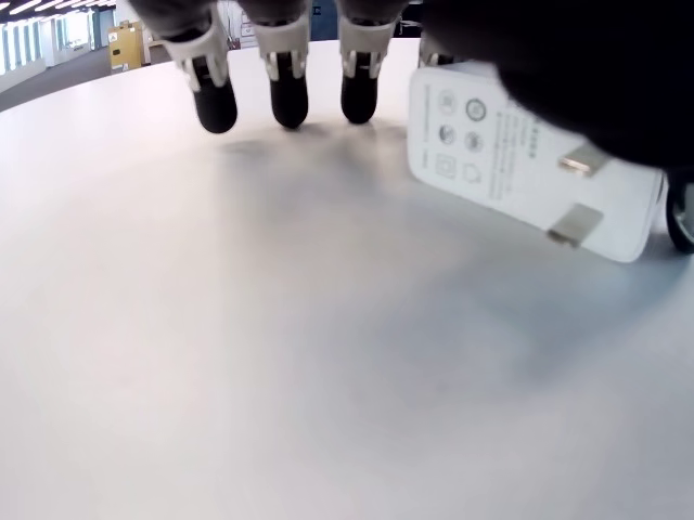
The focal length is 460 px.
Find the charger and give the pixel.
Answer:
(510, 152)

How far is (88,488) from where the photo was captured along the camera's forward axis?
5.3 centimetres

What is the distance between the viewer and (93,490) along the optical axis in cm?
5.3
